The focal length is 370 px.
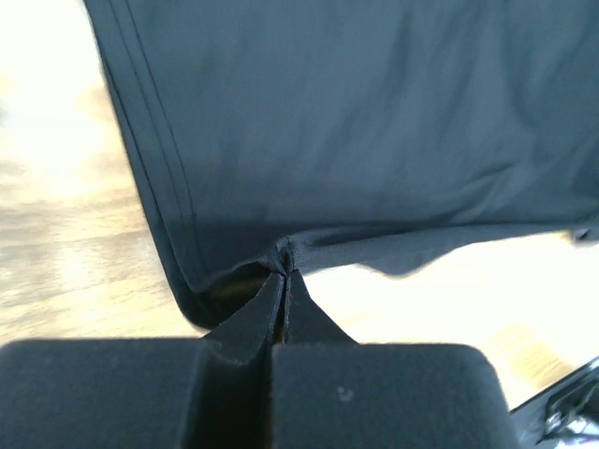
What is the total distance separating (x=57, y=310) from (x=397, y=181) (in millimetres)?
224

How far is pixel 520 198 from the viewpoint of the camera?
32.0cm

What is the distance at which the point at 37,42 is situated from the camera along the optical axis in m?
0.156

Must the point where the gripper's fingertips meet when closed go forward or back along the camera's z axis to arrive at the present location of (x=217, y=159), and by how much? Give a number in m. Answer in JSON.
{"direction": "forward", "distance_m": 0.056}

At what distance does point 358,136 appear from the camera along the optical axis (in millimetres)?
230

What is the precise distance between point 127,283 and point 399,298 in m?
0.210

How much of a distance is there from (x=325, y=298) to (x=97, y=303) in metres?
0.148

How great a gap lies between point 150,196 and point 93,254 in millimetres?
42

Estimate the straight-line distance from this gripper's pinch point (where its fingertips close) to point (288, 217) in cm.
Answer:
9.0

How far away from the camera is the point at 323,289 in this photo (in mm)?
267

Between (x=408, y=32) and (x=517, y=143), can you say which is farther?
(x=517, y=143)

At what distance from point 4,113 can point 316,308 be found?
0.532 feet

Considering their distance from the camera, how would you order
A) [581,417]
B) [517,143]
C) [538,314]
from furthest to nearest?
[581,417], [538,314], [517,143]

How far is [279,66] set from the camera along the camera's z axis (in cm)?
20.0

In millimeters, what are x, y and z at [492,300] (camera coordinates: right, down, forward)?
(197, 74, 376)

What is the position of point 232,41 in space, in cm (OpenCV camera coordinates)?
(-3.6, -9.7, 18.9)

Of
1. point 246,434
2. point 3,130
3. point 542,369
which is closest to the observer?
point 246,434

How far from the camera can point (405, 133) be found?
24.0 cm

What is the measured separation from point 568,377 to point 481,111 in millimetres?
469

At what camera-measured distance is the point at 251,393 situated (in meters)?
0.050

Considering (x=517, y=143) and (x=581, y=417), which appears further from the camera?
(x=581, y=417)

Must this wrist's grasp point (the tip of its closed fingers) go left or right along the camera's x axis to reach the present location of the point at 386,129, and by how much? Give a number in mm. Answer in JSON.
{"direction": "right", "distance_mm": 60}

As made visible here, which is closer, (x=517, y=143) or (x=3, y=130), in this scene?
(x=3, y=130)

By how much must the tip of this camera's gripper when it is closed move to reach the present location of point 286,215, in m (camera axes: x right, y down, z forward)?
(-0.003, -0.027, 0.086)

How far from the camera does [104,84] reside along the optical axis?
0.171m

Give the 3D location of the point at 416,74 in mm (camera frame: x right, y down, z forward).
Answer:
(72, -98, 230)

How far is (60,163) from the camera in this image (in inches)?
6.77
